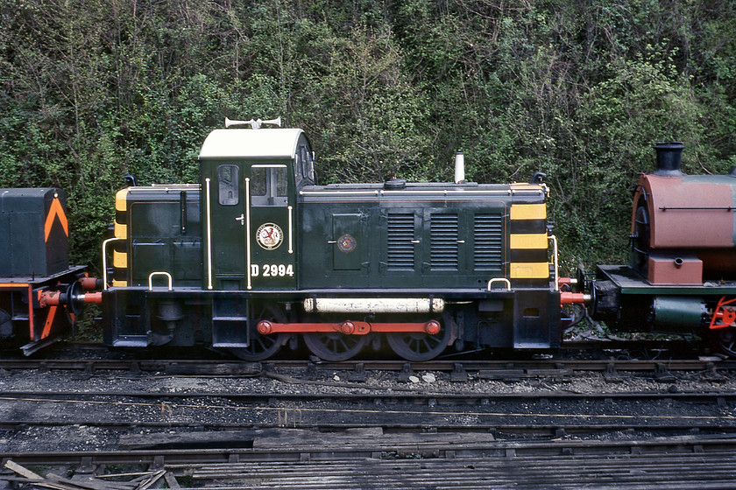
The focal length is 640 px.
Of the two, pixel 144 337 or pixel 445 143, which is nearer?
pixel 144 337

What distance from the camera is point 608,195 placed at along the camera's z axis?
12984 mm

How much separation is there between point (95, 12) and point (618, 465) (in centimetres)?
1268

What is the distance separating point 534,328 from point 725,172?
653 centimetres

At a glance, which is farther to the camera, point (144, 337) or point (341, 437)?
point (144, 337)

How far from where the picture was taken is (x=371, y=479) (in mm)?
5883

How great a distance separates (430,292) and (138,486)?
458cm

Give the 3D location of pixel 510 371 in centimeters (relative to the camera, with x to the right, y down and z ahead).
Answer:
(201, 178, 907)

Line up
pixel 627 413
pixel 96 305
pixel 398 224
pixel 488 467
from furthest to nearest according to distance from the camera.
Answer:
pixel 96 305 > pixel 398 224 > pixel 627 413 > pixel 488 467

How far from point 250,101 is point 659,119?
8.12 m

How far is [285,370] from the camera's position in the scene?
9.21 meters

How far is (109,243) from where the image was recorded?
39.9 feet

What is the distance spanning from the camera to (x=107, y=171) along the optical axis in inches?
483

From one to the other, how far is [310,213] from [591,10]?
30.1 feet

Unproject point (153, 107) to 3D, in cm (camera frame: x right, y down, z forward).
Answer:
(-435, -280, 1307)

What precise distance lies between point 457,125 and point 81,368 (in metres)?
8.98

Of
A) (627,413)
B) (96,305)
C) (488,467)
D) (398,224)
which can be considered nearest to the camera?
(488,467)

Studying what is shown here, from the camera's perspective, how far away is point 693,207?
29.3ft

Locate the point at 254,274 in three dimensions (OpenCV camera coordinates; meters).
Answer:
(-1.57, 0.41, 8.92)

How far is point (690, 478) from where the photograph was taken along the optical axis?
586 cm

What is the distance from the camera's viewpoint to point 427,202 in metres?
9.10

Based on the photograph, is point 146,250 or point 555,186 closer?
point 146,250

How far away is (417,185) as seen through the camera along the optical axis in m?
9.71
